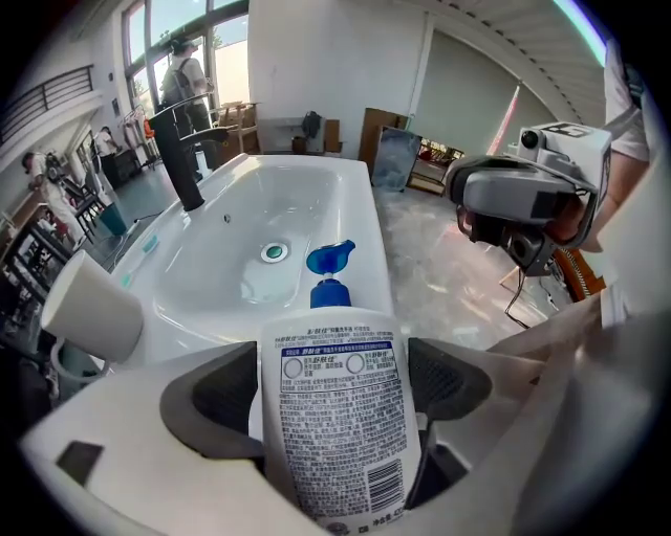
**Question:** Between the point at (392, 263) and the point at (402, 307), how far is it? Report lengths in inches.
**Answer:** Approximately 15.6 inches.

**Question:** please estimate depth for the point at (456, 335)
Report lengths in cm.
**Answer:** Approximately 96.5 centimeters.

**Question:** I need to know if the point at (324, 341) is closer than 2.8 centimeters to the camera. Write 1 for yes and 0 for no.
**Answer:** 0

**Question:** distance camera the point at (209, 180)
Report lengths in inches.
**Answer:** Approximately 11.9 inches.

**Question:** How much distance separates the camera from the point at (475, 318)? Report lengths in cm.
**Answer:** Approximately 104.3 centimeters.

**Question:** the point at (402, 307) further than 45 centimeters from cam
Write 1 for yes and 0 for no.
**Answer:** 1

